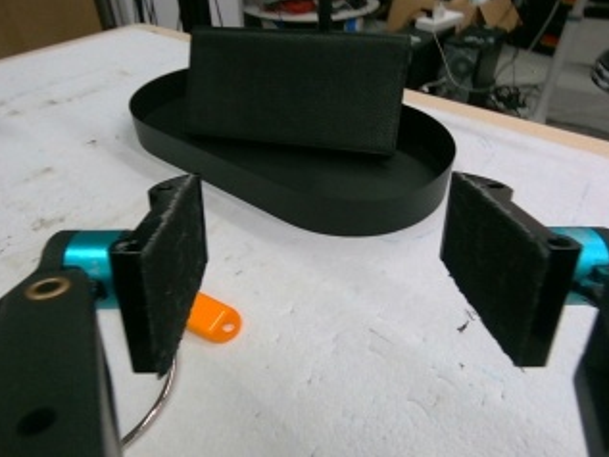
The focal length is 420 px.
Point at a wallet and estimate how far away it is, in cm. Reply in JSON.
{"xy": [296, 87], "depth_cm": 34.1}
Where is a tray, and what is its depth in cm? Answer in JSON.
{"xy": [344, 189], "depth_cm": 31.3}
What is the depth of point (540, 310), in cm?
7.5
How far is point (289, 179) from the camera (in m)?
0.324
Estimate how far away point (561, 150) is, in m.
0.350
